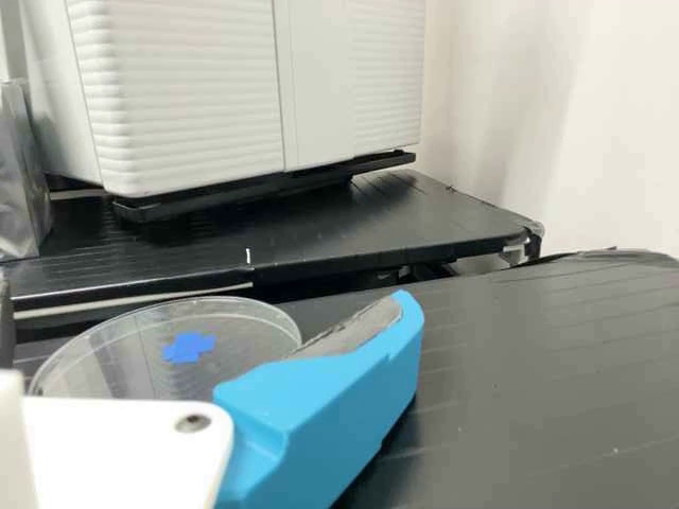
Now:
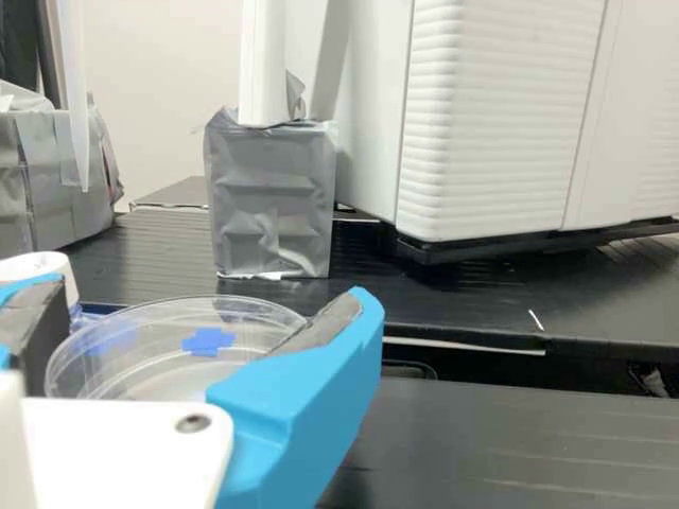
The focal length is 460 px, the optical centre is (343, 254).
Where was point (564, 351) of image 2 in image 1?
[270, 278]
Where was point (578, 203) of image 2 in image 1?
[295, 144]
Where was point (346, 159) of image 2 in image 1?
[50, 124]
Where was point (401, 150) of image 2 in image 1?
[87, 104]
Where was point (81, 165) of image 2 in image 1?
out of view
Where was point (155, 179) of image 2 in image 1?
out of view
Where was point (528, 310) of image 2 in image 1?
[246, 248]
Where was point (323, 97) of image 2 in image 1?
[16, 57]
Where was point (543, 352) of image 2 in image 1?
[251, 283]
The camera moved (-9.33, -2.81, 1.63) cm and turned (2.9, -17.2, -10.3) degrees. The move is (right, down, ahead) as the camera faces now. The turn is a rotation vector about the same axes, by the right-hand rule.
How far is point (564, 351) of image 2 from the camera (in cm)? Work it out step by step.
In image 1: (270, 278)
Lens distortion: small
Corrected for the turn = (270, 278) rotated by (-2.9, 17.2, 10.3) degrees = (403, 300)
Parallax in x = 403 − 564 = -161 px
Pixels from centre = 403 − 343 = 60 px
Depth = (focal length × move right − pixels from centre × move ahead) ÷ parallax = (460 × (-9.33) − 60 × 1.63) ÷ (-161) = (-4291.8 − 97.8) ÷ (-161) = -4389.6 ÷ (-161) = 27.3 cm
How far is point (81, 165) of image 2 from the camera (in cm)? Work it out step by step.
In image 1: out of view, so can't triangulate
Depth ≈ 34.4 cm
